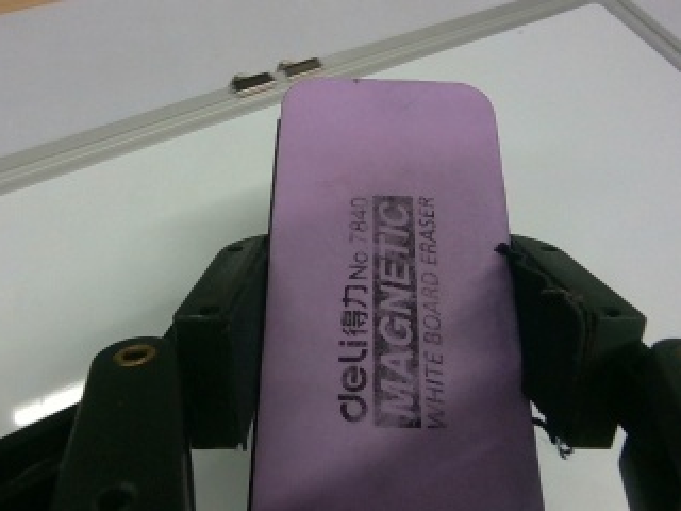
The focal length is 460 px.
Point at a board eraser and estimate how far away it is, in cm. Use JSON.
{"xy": [394, 431], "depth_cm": 7.3}
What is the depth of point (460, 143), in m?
0.093
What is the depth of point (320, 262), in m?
0.083
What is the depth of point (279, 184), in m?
0.088
